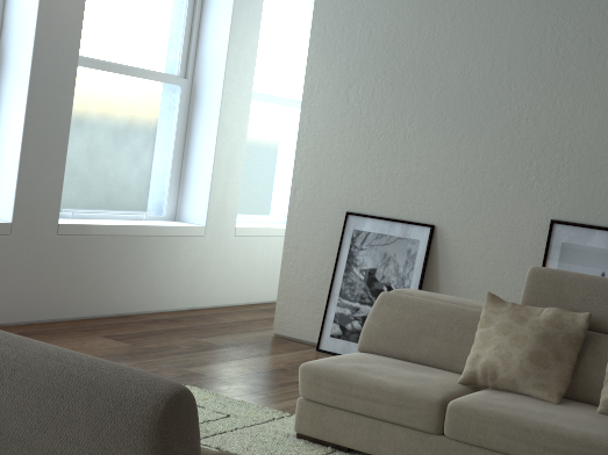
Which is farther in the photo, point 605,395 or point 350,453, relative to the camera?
point 350,453

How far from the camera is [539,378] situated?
4587 millimetres

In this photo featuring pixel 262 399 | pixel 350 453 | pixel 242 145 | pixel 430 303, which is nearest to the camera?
pixel 350 453

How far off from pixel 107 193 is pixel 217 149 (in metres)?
1.00

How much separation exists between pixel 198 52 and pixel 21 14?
197 centimetres

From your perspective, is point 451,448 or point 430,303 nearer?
point 451,448

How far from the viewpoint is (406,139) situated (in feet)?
23.2

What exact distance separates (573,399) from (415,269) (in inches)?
93.0

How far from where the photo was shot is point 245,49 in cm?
849

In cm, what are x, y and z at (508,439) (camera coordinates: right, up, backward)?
(85, -88, -429)

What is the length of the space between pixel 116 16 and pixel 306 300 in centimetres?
256

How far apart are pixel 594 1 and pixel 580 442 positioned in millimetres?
3257

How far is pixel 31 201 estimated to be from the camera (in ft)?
22.6

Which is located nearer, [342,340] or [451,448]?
[451,448]

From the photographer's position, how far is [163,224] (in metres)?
8.06

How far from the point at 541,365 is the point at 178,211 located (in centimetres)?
453

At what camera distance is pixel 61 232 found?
23.4 ft

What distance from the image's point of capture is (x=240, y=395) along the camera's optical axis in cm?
570

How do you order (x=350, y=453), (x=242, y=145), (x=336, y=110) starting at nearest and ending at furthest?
(x=350, y=453) → (x=336, y=110) → (x=242, y=145)

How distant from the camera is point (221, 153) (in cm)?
843

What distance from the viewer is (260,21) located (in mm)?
8601

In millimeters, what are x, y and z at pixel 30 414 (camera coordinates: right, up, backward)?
(-473, -324, -1837)

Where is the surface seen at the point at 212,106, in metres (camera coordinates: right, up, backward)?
(-0.74, 0.99, -8.39)
